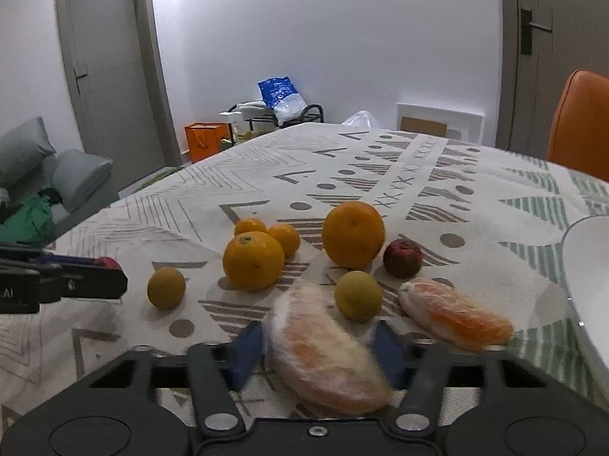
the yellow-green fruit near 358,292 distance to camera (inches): 6.7
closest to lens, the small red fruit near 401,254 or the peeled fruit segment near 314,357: peeled fruit segment
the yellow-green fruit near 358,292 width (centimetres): 2.8
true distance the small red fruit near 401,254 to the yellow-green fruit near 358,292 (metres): 0.045
